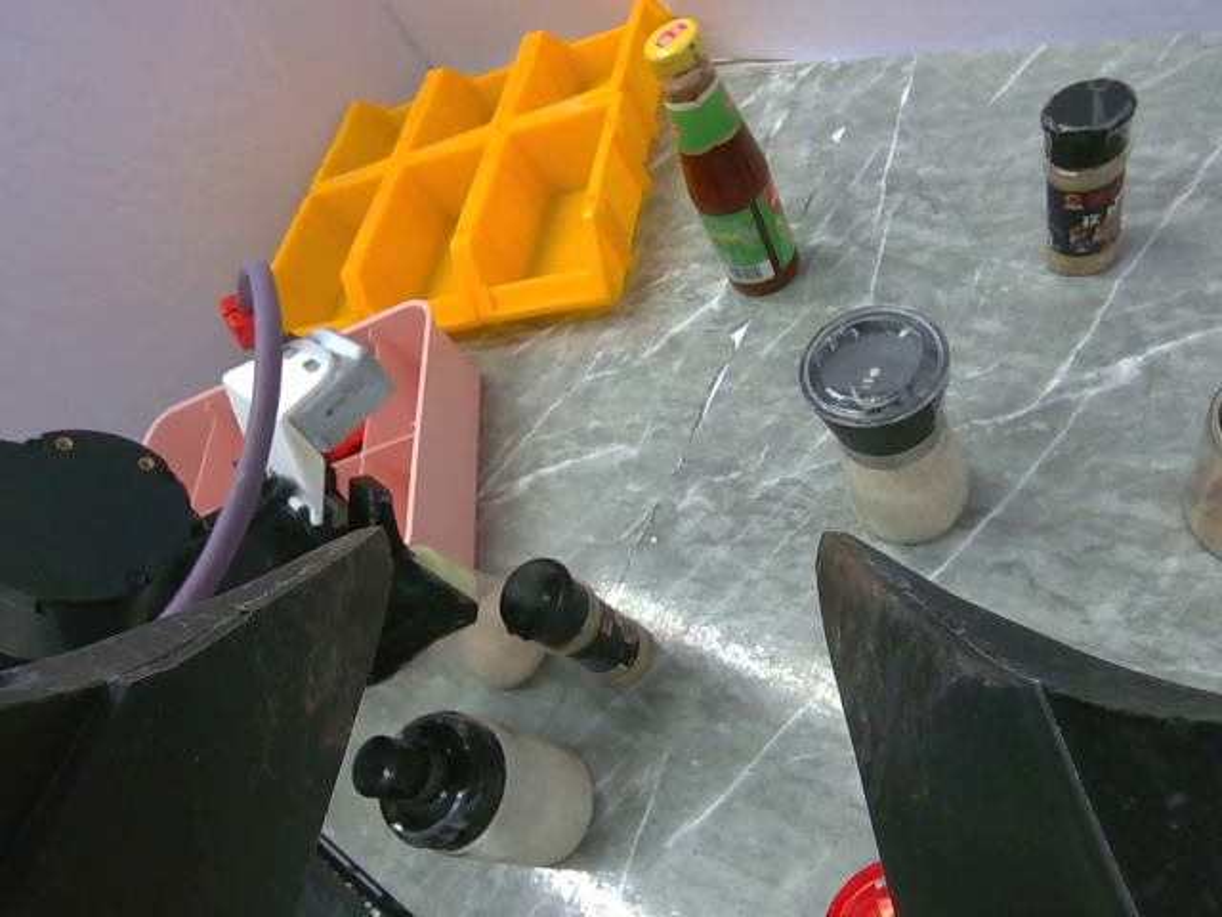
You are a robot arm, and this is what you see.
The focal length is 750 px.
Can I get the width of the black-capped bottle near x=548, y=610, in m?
0.034 m
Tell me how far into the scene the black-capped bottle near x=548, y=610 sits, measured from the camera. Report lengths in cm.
35.8 cm
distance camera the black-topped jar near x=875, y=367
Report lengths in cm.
31.7 cm
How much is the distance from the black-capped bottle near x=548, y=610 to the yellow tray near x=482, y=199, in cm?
39.0 cm
